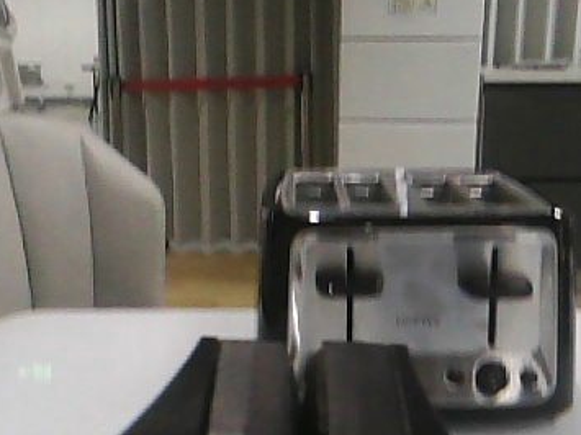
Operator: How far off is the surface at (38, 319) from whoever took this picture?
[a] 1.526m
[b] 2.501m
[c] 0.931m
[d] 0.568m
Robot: c
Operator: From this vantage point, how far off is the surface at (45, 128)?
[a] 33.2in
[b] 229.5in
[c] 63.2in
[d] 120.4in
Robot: c
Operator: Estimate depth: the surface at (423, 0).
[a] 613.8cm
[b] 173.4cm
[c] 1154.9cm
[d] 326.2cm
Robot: d
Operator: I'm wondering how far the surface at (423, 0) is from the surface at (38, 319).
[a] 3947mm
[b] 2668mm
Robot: b
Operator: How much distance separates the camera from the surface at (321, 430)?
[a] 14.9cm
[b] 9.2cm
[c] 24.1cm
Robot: b
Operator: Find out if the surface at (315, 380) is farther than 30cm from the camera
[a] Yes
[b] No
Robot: b
